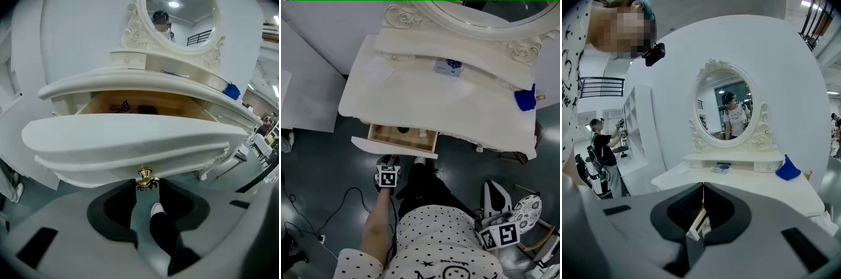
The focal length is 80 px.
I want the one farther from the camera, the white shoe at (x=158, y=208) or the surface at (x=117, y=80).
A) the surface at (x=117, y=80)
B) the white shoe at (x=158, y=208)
B)
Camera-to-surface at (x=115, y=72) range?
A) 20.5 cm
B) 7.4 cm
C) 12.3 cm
C)
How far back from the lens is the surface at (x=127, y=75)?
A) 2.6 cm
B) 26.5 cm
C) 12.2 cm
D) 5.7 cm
C)
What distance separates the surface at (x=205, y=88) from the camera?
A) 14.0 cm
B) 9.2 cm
A)
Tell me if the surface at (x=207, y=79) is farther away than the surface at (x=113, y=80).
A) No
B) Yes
B)
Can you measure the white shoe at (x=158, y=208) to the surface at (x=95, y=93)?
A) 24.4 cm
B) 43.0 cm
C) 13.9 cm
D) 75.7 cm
D)
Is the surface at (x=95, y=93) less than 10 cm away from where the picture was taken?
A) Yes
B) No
B)
